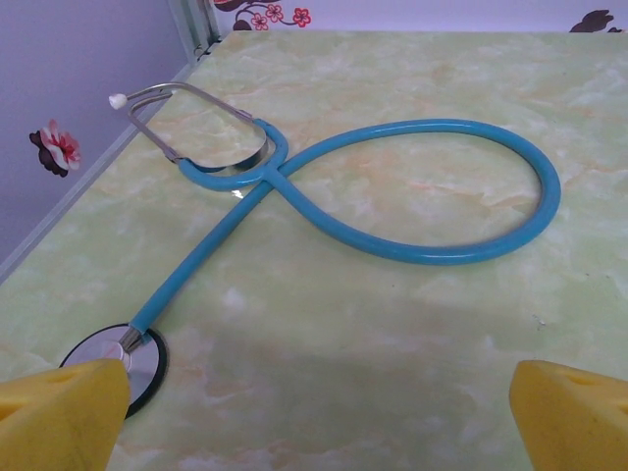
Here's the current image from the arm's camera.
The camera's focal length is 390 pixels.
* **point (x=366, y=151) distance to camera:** 25 cm.
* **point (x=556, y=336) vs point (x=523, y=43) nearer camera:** Point (x=556, y=336).
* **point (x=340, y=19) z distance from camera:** 41 cm.
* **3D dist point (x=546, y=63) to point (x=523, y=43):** 4 cm.
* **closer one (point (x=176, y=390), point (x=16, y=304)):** Point (x=176, y=390).
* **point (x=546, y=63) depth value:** 30 cm.
